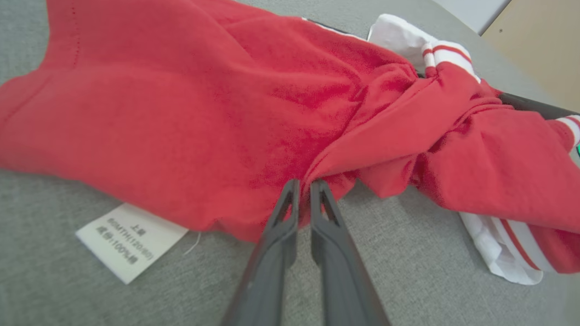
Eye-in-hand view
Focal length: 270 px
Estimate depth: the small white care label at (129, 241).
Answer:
about 0.103 m
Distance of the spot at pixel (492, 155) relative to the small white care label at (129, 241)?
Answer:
about 0.173 m
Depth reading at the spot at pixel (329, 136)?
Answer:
about 0.130 m
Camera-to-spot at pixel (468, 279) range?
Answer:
about 0.156 m
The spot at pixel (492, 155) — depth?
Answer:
about 0.136 m
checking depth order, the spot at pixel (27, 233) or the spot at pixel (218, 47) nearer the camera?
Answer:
the spot at pixel (27, 233)
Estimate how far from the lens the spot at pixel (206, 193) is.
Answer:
about 0.119 m
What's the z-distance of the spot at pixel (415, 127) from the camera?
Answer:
about 0.124 m
